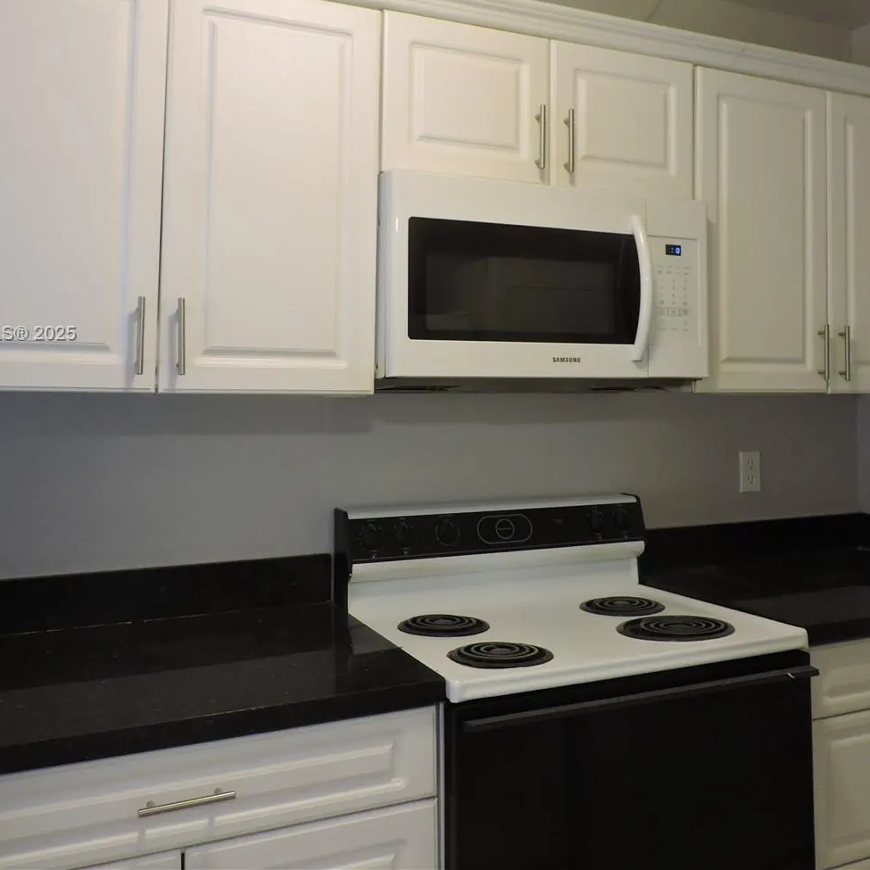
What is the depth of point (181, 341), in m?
1.732
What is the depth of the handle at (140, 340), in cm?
170.9
